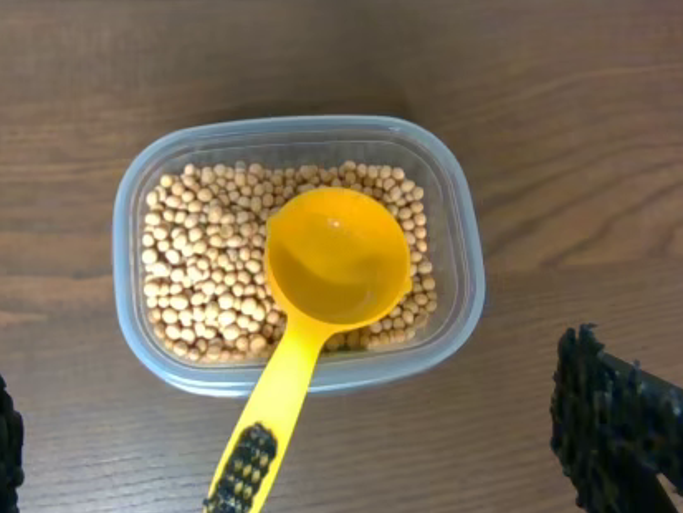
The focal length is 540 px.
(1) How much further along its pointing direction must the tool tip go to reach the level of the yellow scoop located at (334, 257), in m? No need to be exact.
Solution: Approximately 0.15 m.
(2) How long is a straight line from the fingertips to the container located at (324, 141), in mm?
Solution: Around 179 mm to the container located at (324, 141).
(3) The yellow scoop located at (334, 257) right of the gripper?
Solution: yes
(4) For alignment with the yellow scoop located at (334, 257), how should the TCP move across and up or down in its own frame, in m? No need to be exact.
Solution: Move the gripper 0.03 m right and 0.05 m down.
